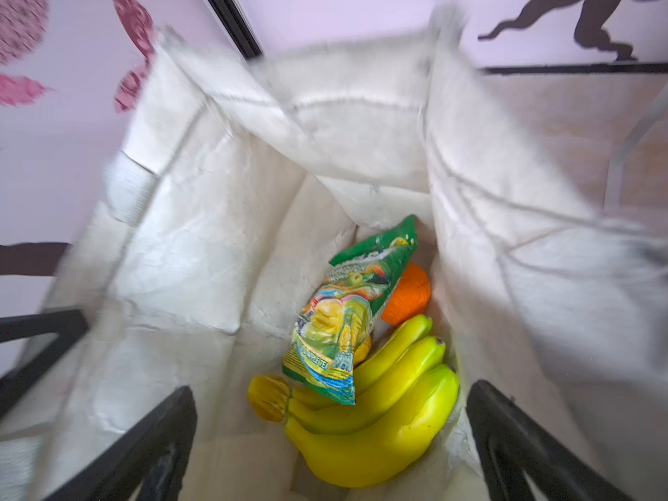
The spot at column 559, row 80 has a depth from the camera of 373 millimetres.
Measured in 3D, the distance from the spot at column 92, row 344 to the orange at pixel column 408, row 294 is 261 millimetres.
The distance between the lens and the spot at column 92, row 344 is 194 millimetres.
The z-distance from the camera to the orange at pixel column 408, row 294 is 290 millimetres.
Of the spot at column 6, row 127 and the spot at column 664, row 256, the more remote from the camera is the spot at column 6, row 127.
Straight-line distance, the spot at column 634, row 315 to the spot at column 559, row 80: 446 millimetres.
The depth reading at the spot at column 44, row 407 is 174 millimetres.
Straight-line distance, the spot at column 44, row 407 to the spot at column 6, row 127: 395 millimetres.
